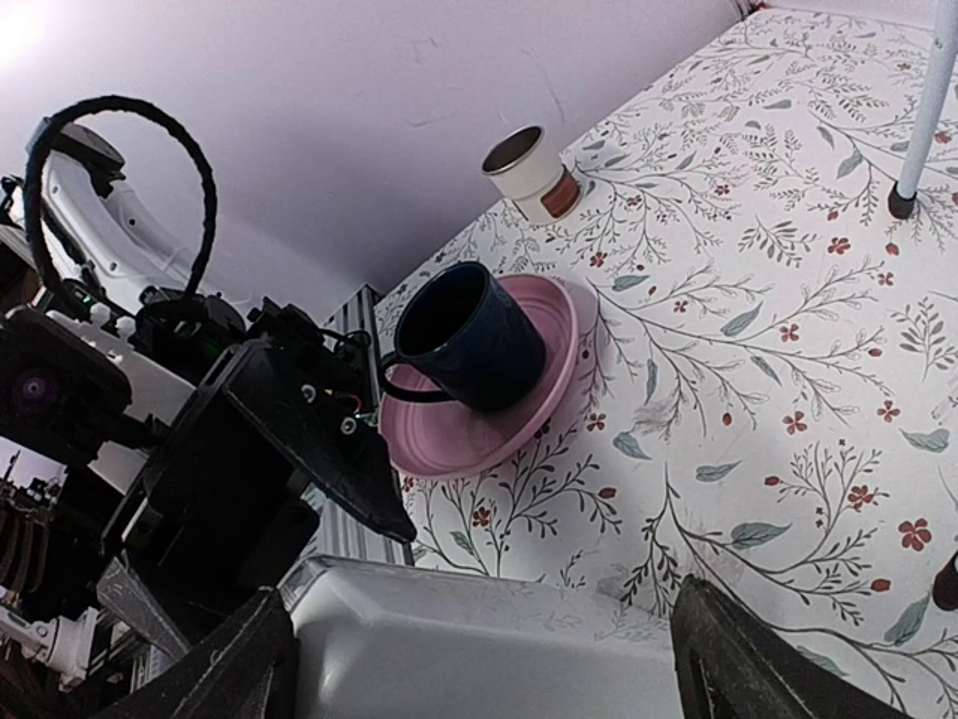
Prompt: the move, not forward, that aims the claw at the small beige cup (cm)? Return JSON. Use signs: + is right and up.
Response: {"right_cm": 4.1, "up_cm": 5.5}

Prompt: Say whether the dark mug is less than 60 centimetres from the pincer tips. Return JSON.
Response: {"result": true}

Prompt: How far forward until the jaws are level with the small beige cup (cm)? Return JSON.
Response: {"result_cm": 42.8}

